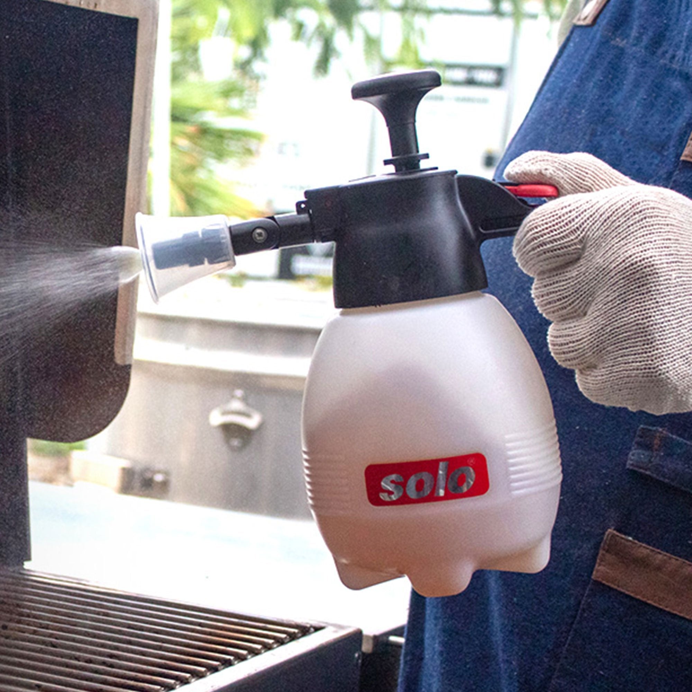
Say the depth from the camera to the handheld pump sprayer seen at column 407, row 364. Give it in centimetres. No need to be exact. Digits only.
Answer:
65
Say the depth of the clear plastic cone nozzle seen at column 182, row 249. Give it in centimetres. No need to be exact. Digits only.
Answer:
66
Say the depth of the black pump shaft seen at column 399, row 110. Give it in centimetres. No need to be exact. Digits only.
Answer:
68
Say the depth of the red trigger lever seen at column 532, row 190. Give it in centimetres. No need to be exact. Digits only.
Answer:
71
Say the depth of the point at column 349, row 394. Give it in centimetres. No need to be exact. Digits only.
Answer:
65
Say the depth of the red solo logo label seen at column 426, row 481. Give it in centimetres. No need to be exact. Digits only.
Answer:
65
